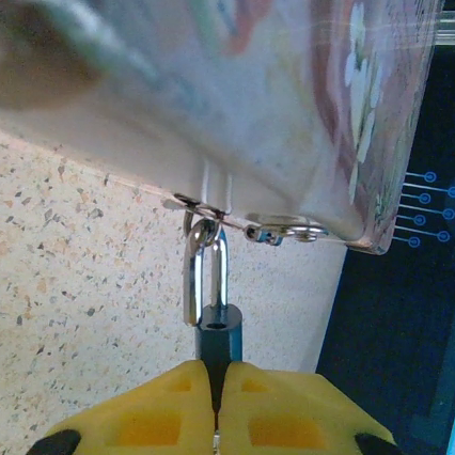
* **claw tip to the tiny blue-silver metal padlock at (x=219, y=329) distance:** 1.4 centimeters.
